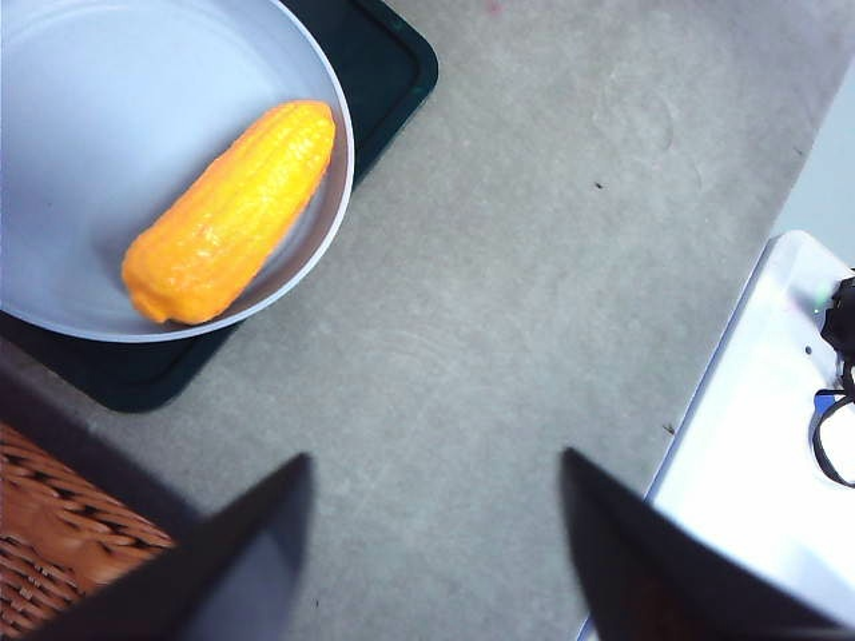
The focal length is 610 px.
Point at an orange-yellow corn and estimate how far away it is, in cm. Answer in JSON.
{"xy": [229, 212], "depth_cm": 26.9}
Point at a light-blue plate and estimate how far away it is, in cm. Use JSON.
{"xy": [107, 107], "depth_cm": 31.0}
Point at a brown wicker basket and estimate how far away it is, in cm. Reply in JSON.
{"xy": [59, 533], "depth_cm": 22.8}
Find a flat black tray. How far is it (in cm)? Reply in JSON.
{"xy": [388, 54], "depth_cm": 36.5}
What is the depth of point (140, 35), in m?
0.321
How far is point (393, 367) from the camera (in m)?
0.331
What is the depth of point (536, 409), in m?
0.355
